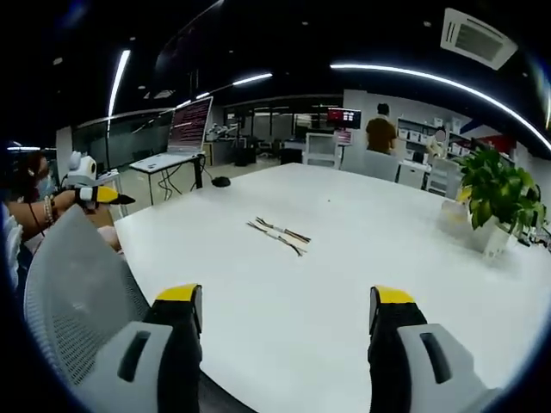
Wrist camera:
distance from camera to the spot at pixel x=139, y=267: 272 millimeters
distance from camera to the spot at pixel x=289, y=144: 4479 millimeters
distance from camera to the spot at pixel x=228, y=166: 4747 millimeters
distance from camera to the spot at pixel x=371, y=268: 310 millimeters
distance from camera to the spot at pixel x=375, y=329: 72 millimeters
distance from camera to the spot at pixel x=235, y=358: 157 millimeters
